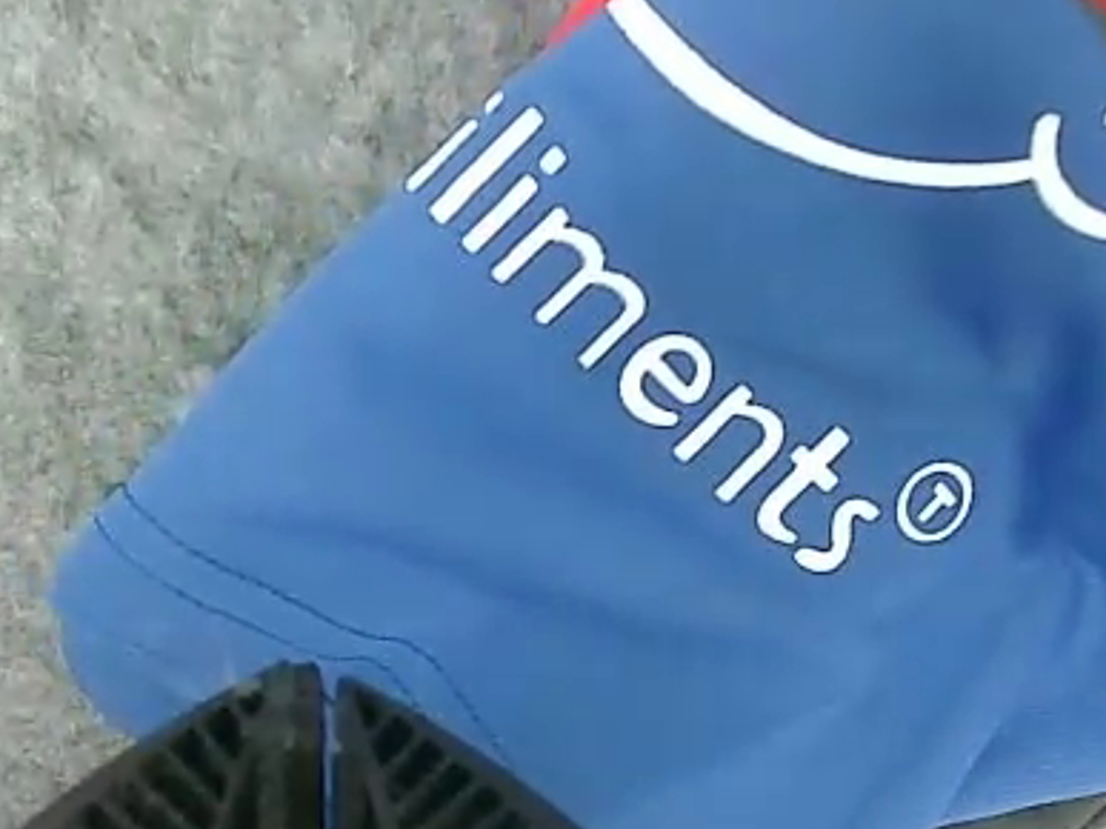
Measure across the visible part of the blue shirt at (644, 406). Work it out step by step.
Physical size ~ 13.5 cm
Edge pixels: (424, 164), (1009, 806)
Size in the image = sqrt((1009 - 424)**2 + (806 - 164)**2) = 869 px
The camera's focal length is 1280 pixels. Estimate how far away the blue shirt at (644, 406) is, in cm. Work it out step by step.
Depth = focal length * physical size / size in the image = 1280 * 13.5 / 869 = 19.9 cm
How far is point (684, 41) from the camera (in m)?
0.167
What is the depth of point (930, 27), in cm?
16.2
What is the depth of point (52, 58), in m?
0.224
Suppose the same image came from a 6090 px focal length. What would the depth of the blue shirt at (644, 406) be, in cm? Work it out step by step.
Depth = focal length * physical size / size in the image = 6090 * 13.5 / 869 = 94.6 cm
